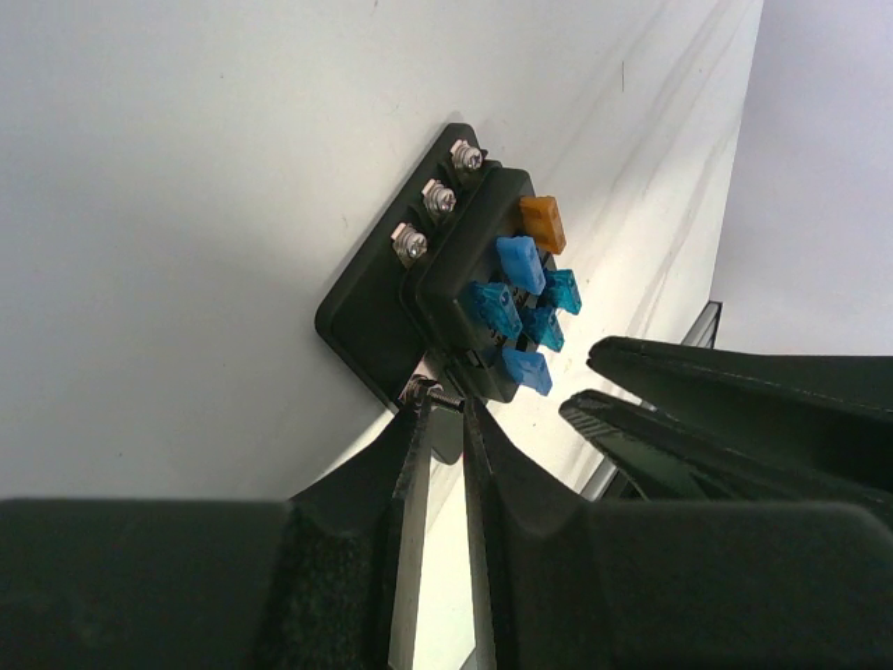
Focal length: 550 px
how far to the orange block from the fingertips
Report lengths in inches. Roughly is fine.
Approximately 2 in
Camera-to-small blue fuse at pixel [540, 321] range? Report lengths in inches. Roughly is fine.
Approximately 6 in
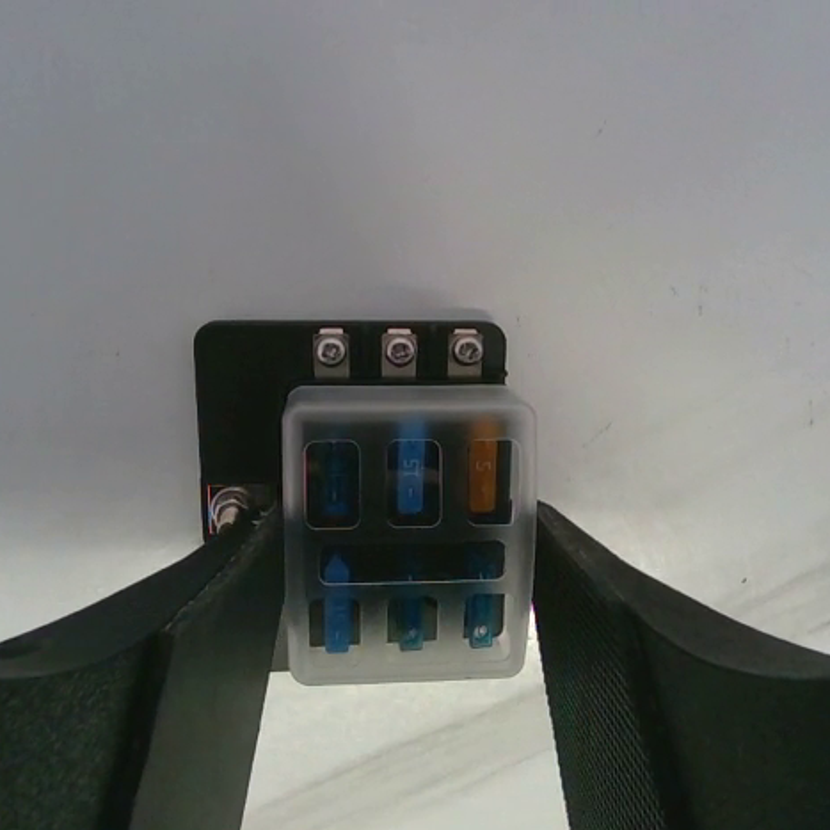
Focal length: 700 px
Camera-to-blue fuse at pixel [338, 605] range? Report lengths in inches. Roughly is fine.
Approximately 6 in
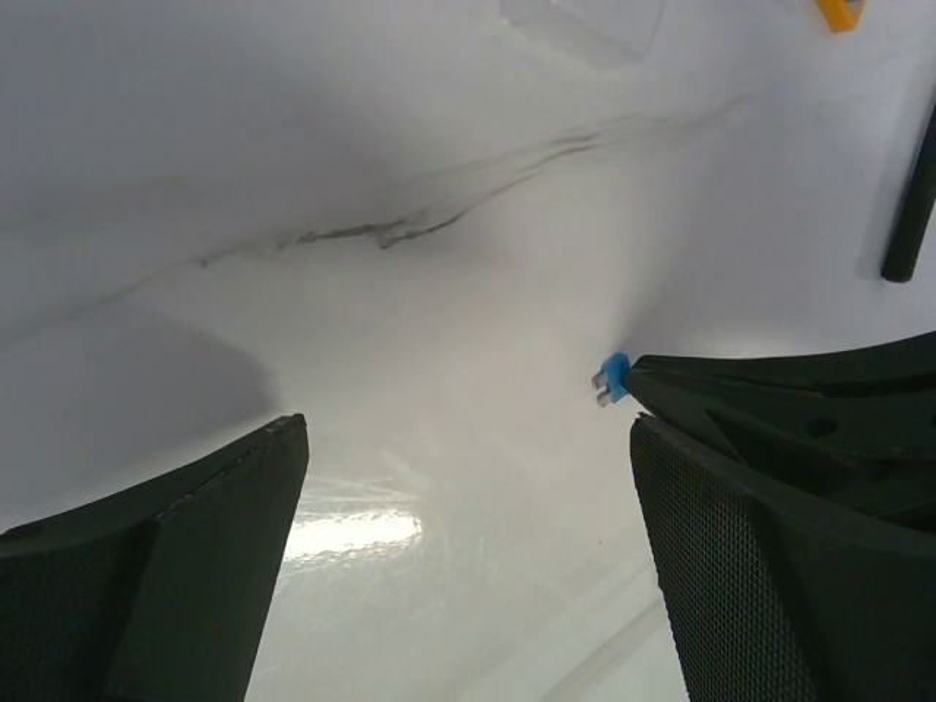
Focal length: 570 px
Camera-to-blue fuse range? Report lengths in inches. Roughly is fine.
Approximately 10 in
